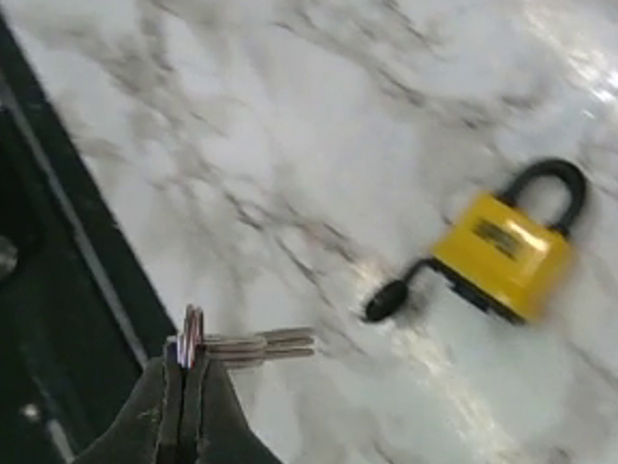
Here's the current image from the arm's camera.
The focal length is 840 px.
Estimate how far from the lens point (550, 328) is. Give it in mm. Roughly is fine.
Roughly 351 mm
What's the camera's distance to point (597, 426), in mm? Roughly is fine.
Roughly 336 mm
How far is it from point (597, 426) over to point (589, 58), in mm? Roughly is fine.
Roughly 150 mm
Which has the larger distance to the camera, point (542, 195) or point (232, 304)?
Point (232, 304)
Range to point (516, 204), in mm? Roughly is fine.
Roughly 357 mm
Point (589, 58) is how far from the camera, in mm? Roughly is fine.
Roughly 363 mm
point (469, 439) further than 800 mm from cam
No
